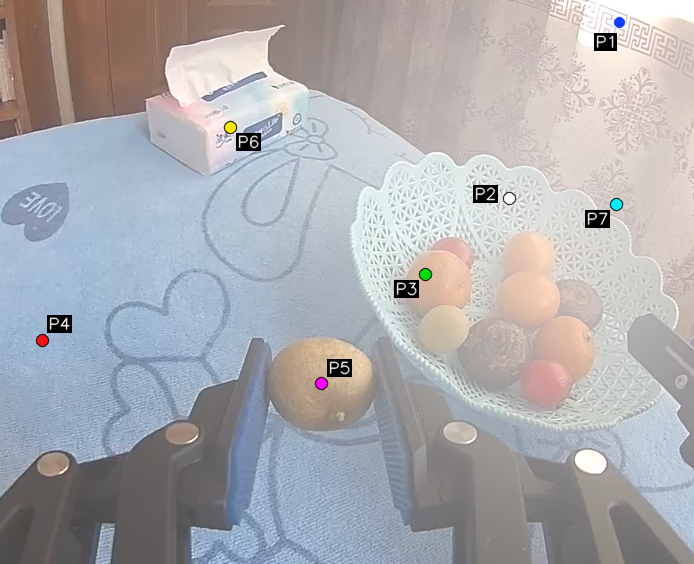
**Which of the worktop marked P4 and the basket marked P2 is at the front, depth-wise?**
the worktop

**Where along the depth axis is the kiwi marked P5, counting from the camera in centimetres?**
10.7 cm

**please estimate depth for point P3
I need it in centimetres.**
24.0 cm

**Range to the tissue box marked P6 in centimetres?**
32.2 cm

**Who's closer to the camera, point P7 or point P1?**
point P1

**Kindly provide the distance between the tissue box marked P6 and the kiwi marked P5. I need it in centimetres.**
27.4 cm

